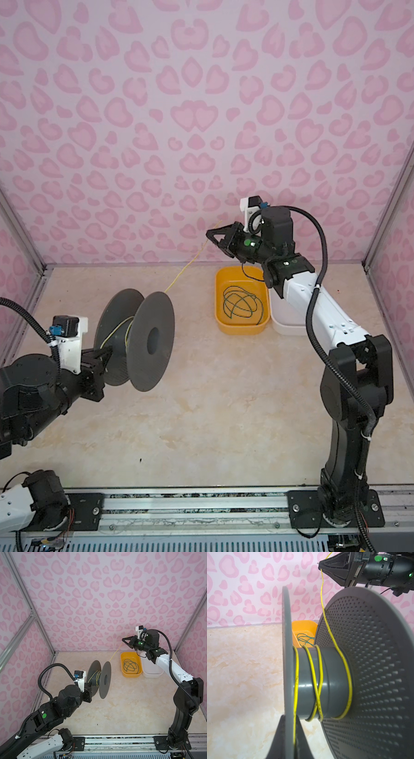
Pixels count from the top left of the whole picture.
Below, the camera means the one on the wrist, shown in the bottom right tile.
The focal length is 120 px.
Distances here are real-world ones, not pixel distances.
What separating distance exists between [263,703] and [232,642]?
31.1 cm

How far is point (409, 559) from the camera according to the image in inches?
11.35

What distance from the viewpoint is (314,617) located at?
81.6cm

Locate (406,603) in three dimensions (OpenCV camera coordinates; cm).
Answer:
(48.4, -25.0, 71.1)

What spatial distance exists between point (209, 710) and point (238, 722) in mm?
99

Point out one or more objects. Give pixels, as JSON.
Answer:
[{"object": "yellow cable", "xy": [314, 677]}, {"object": "hub", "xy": [330, 681]}]

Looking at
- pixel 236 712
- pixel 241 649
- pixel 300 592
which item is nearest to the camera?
pixel 236 712

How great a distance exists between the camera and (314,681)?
107 millimetres

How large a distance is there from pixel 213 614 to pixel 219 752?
530 mm

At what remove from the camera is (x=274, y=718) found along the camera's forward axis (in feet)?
1.194

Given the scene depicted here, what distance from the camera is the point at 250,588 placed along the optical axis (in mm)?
498

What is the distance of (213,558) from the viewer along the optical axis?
1.215 ft

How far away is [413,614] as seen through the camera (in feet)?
2.286

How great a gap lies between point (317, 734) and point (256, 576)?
62.9 centimetres

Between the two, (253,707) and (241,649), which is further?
(241,649)

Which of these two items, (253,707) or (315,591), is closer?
(253,707)

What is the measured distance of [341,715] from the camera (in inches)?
4.91

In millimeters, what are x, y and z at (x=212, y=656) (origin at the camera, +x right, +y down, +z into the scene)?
(-403, 3, 413)
